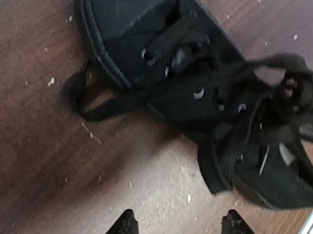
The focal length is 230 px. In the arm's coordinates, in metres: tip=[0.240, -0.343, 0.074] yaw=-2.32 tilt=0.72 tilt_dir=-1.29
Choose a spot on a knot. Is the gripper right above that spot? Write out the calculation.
Knot: pixel (291, 89)
Spot straight below the gripper: (142, 192)
Error right in the image: about 0.061 m
Error up in the image: about 0.065 m
Image right, in the arm's axes = (cos(yaw), sin(yaw)) = (cos(-2.32), sin(-2.32)) = (-0.681, -0.732)
Image up, in the arm's axes = (-sin(yaw), cos(yaw)) = (0.732, -0.681)
Move = error right * image right + error up * image up = 0.061 * (-0.681, -0.732) + 0.065 * (0.732, -0.681) = (0.006, -0.089) m
Target = tip + move = (0.240, -0.343) + (0.006, -0.089) = (0.246, -0.432) m
Distance to move = sqrt(0.006^2 + (-0.089)^2) = 0.089 m
Lined up (within 0.02 m)? 0.089 >= 0.02, so no
